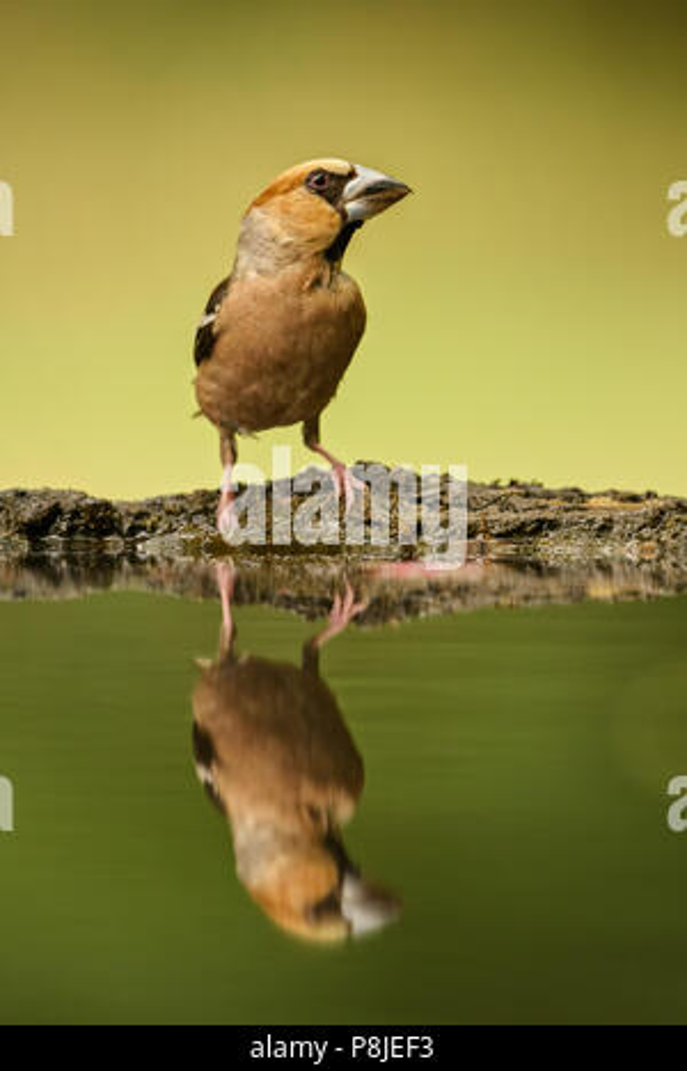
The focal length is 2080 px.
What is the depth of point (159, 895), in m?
0.34
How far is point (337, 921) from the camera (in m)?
0.33
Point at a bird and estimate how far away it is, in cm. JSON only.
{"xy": [287, 314], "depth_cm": 66.2}
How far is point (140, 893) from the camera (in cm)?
33.9
